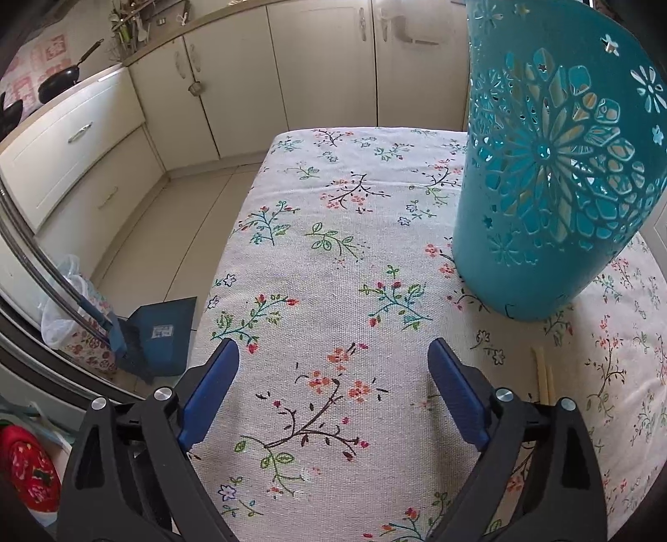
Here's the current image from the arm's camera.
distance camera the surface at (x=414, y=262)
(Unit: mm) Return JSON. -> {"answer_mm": 157}
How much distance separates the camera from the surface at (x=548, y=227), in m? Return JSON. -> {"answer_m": 0.075}
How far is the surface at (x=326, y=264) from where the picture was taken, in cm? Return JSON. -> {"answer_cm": 16.0}
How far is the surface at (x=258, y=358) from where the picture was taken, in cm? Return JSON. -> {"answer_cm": 12.5}
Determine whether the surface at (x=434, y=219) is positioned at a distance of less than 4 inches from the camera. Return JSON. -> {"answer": false}
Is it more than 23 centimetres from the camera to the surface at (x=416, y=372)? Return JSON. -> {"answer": false}
